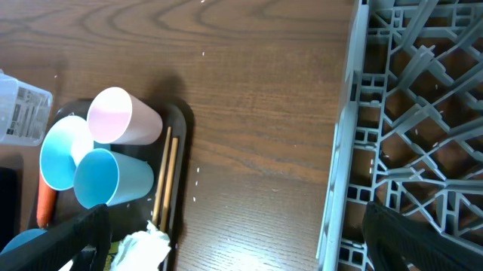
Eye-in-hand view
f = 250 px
Determine how far the end effector tips are from the light-blue cup at (128, 177). [cm] Reply in plain English.

I estimate 26.7 cm.

Along the gripper's pointing direction, how far is the fingertip plane from the pink cup at (116, 130)? [cm] Reply in plain English.

About 23.5 cm, forward only.

Which direction, left or right, aligns the end effector with the pink cup at (116, 130)? Reply in plain English.

Left, I think.

